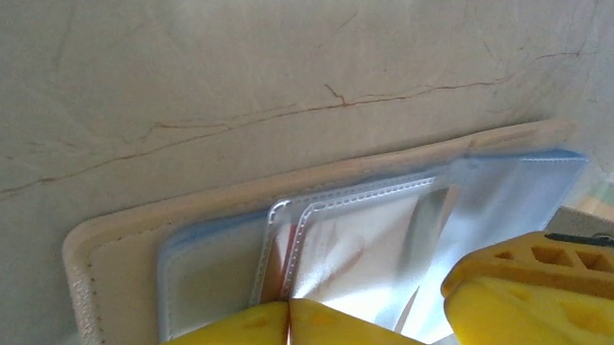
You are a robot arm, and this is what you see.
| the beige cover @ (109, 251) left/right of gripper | left |
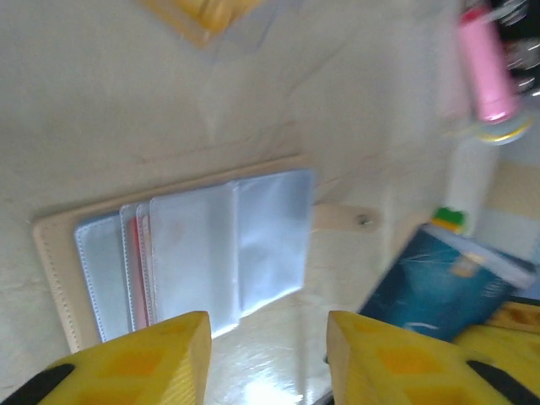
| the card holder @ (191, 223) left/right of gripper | left |
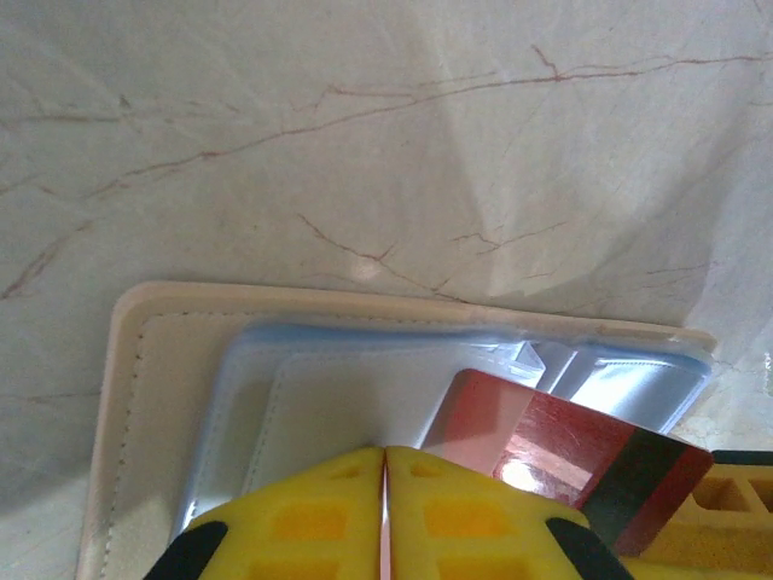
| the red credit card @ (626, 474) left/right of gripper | right |
